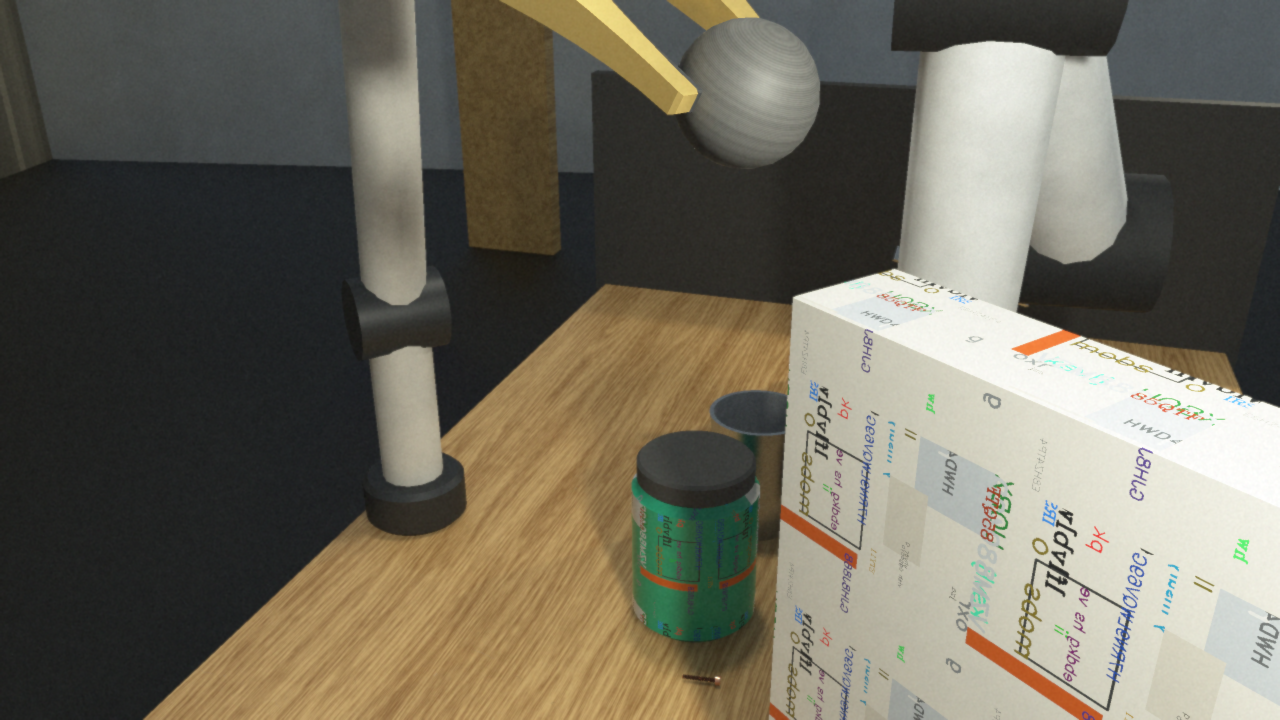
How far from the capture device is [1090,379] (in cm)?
33.2

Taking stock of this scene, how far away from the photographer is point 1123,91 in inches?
151.24

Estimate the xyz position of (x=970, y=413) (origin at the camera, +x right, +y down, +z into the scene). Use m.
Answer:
(0.107, 0.017, 0.342)

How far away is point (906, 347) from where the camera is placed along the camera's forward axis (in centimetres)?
35.8

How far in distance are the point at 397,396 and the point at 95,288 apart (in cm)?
268.6

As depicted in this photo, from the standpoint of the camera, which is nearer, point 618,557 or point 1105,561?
point 1105,561

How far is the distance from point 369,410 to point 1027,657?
2.093 meters

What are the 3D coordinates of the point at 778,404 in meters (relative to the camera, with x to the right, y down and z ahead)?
(0.101, 0.033, 0.775)

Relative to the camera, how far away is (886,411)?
37.4cm

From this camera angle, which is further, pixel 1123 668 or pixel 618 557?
pixel 618 557

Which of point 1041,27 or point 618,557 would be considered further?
point 618,557

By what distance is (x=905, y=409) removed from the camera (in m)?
0.366

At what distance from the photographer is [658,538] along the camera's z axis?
0.632 meters

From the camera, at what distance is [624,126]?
117.1 cm

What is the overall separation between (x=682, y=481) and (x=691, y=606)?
0.082 metres

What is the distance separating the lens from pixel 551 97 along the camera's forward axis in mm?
3099

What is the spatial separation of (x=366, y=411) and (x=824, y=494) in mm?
2010
